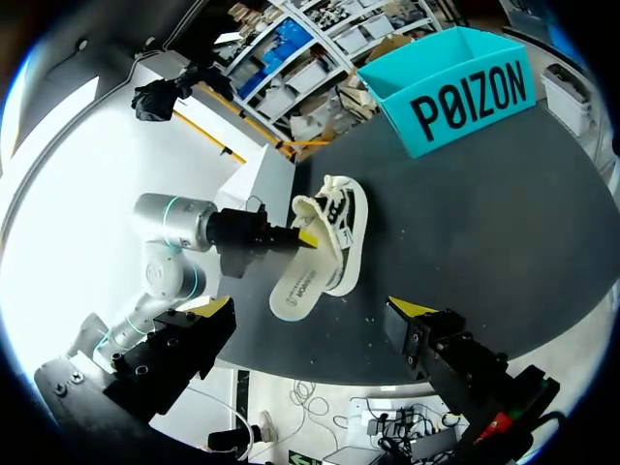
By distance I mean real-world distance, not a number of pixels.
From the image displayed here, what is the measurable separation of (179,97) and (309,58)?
1.411 metres

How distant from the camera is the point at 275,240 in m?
0.332

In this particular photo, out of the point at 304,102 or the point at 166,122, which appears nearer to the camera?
the point at 166,122

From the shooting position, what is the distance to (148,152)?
130.2 cm

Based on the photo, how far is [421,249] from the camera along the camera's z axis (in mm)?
297

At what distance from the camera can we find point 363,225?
0.394 metres

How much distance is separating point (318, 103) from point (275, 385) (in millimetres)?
2898

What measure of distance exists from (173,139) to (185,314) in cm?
213.1

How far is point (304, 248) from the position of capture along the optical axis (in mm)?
348

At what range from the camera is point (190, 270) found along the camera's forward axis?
337mm

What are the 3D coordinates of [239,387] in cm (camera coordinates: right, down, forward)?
(-61.5, 136.3, 129.8)

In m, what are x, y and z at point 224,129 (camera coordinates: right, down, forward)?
(-0.974, -1.132, 1.955)

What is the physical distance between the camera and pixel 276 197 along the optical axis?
1.997ft

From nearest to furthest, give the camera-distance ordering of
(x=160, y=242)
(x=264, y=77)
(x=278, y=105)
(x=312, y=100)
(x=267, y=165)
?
(x=160, y=242), (x=267, y=165), (x=264, y=77), (x=278, y=105), (x=312, y=100)

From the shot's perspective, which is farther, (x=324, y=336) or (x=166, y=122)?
(x=166, y=122)

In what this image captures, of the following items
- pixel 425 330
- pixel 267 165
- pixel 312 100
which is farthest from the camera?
pixel 312 100

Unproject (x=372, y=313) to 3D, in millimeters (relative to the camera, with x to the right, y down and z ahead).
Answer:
(100, 136, 304)

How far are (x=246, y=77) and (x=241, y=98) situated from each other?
47.6 centimetres

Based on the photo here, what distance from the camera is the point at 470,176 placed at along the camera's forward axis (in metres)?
0.276

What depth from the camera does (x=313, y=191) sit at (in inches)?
23.20

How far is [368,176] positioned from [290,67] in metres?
2.212

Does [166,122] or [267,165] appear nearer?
[267,165]

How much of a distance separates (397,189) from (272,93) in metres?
2.135
